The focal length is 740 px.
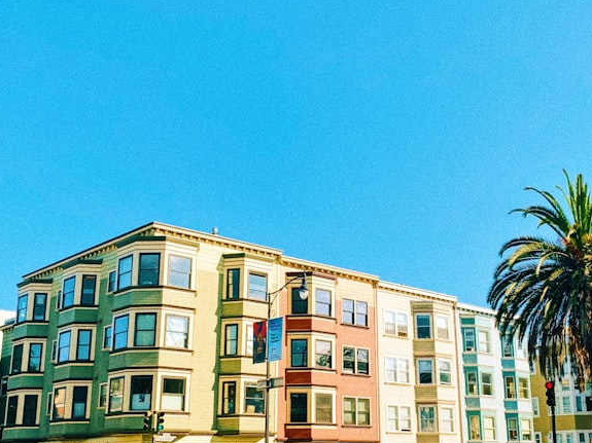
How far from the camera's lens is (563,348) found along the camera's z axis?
33.7 m

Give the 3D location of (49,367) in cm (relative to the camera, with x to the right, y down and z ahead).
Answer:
(-1625, 974, 5007)

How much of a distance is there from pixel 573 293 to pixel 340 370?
21.0 metres

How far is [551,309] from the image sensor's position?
32905 millimetres

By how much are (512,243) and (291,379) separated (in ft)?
62.6

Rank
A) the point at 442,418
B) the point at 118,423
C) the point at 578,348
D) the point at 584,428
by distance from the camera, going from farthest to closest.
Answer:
1. the point at 584,428
2. the point at 442,418
3. the point at 118,423
4. the point at 578,348

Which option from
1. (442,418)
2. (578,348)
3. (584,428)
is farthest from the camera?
(584,428)

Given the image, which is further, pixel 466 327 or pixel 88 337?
pixel 466 327

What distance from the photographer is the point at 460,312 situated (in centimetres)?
6006

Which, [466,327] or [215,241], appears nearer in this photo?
[215,241]

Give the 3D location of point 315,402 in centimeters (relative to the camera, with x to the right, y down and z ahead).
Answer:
(127, 1166, 4729)

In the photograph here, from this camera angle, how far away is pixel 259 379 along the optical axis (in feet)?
148

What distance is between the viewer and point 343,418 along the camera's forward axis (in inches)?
1924

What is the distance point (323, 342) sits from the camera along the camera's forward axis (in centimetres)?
4936

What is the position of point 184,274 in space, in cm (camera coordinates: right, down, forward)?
(-675, 331, 4578)

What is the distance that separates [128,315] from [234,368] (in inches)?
278

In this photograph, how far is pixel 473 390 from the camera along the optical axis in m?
58.1

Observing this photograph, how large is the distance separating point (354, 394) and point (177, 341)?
43.6ft

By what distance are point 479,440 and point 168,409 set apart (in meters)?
26.5

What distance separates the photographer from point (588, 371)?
35.3m

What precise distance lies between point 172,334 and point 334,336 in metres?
11.4

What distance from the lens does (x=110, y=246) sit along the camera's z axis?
159ft

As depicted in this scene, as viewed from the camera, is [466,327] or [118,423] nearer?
[118,423]
